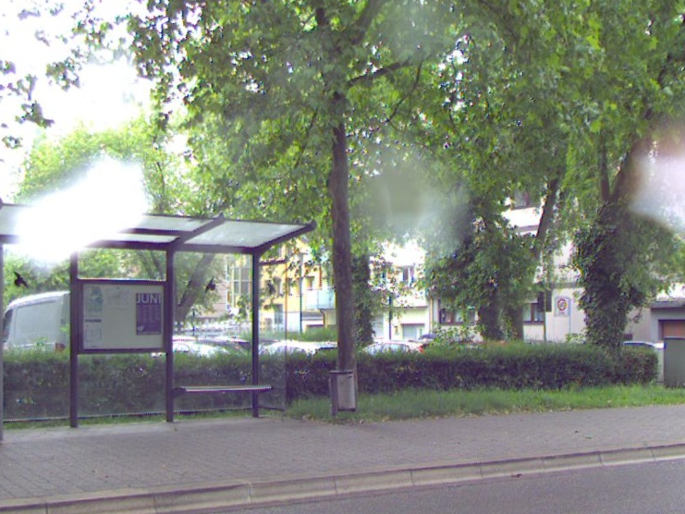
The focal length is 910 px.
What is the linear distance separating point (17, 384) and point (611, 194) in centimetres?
1429

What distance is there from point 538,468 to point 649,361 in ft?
45.9

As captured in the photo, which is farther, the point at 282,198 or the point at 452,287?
the point at 452,287

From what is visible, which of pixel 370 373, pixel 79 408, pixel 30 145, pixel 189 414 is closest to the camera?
pixel 189 414

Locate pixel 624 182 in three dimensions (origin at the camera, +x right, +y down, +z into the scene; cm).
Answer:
(643, -162, 2190)

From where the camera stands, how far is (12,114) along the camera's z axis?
13.9 meters

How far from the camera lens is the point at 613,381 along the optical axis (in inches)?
744

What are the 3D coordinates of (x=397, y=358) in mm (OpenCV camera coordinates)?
(1101, 2010, 18917)

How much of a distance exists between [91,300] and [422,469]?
5.51 metres

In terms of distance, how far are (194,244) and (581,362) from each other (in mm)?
11207

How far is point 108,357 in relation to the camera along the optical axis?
15459 mm

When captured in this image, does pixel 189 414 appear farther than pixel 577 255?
No

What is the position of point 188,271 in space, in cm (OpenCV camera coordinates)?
(-792, 70, 4592)

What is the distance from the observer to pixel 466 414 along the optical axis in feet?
45.5

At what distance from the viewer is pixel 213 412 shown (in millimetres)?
13499

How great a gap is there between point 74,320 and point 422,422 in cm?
505

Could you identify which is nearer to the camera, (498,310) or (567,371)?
(567,371)

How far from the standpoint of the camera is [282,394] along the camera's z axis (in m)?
16.5

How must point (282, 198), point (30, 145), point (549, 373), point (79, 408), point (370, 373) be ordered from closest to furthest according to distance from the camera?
point (79, 408), point (282, 198), point (370, 373), point (549, 373), point (30, 145)

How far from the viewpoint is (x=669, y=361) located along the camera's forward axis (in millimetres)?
22589

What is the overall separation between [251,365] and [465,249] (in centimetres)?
1379

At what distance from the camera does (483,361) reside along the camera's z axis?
19670 millimetres

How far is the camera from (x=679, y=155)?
2036 cm
